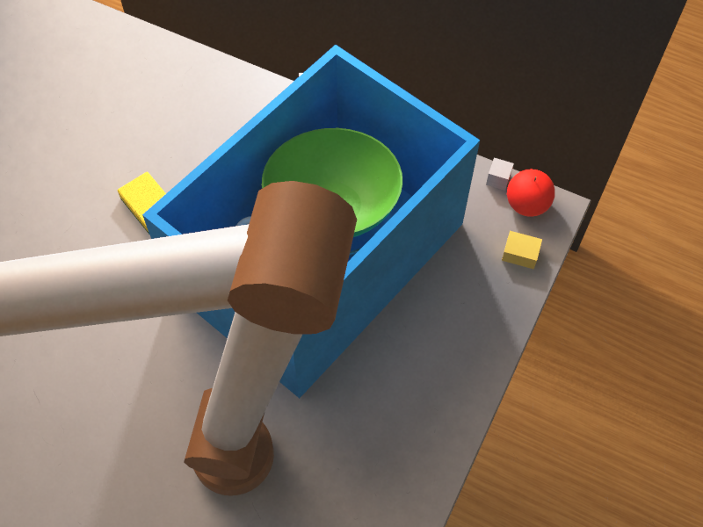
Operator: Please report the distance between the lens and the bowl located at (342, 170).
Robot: 1.37 m
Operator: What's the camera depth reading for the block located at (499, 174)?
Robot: 1.46 m
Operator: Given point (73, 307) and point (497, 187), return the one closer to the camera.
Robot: point (73, 307)
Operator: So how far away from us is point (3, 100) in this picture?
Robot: 1.56 m
